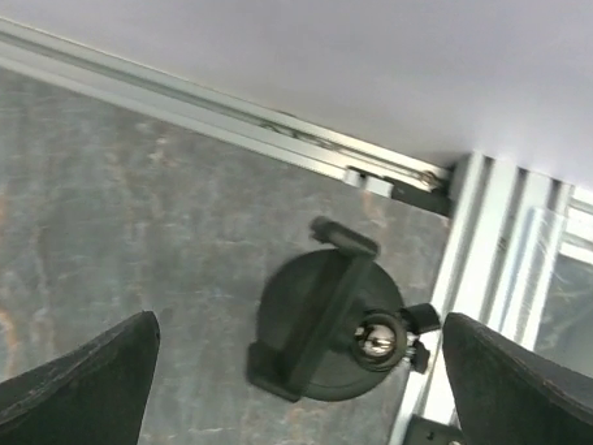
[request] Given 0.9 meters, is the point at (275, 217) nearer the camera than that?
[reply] yes
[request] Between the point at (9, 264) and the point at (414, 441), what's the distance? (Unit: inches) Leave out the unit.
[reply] 12.9
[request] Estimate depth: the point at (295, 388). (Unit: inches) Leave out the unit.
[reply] 7.7
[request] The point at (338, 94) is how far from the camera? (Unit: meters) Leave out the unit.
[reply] 0.365
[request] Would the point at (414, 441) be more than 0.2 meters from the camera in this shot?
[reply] yes
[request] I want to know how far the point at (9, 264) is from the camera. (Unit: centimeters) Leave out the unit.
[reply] 37.6
